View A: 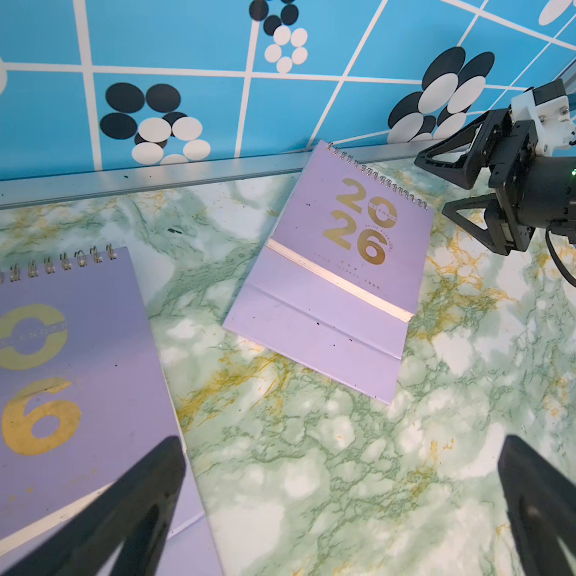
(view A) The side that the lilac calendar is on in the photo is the left.
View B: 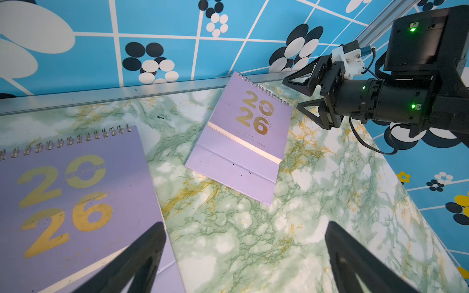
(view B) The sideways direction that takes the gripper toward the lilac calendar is left.
